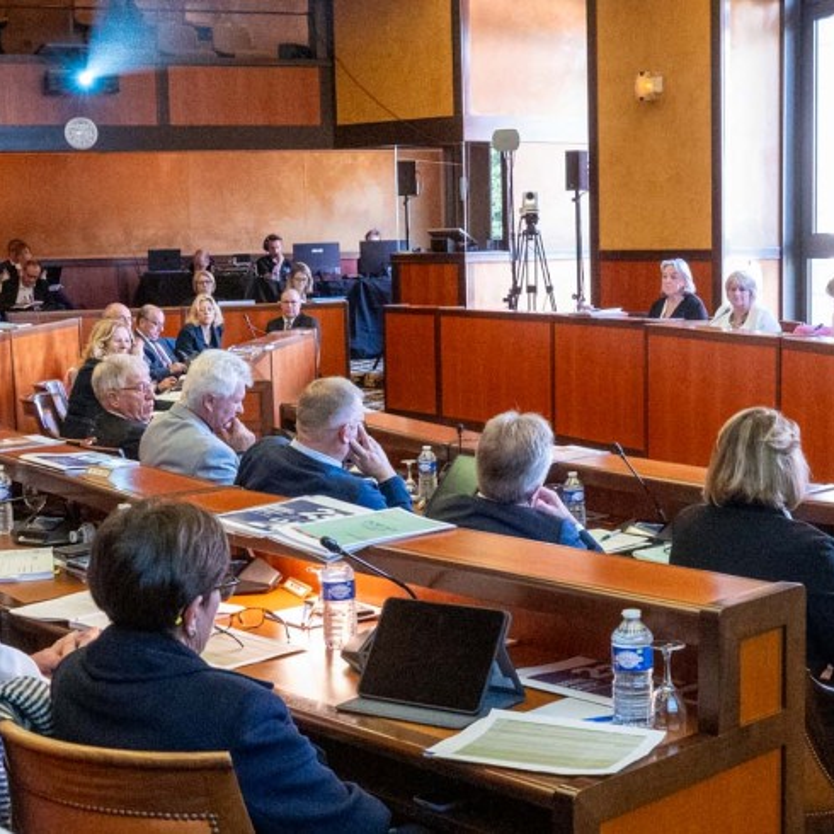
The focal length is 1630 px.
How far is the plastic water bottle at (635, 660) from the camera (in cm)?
273.6
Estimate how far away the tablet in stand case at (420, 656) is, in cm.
286.1
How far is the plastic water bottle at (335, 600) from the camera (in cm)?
328.7
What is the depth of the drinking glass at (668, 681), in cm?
278.5
